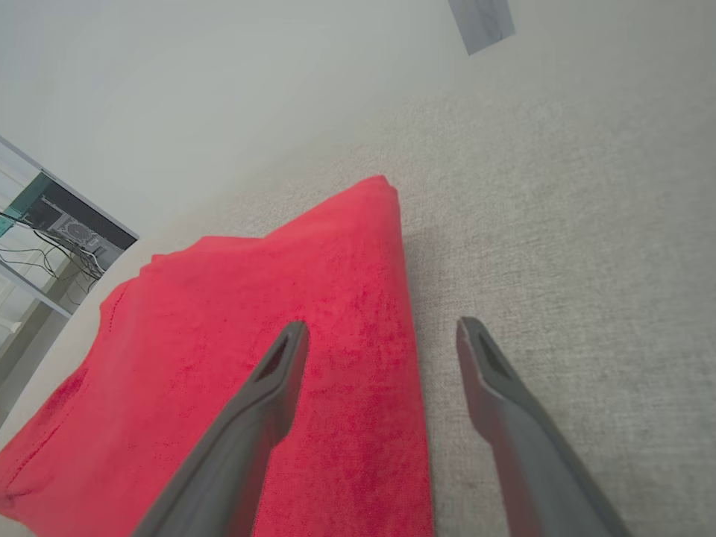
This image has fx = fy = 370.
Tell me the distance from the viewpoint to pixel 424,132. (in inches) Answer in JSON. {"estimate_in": 9.2}
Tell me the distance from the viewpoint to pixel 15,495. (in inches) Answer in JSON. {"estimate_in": 6.3}
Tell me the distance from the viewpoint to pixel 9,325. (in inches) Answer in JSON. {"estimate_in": 74.9}
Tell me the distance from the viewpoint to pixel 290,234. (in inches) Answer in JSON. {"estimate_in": 5.7}
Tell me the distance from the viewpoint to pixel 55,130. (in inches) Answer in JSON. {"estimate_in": 32.1}
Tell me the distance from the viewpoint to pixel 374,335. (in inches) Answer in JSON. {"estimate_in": 4.7}
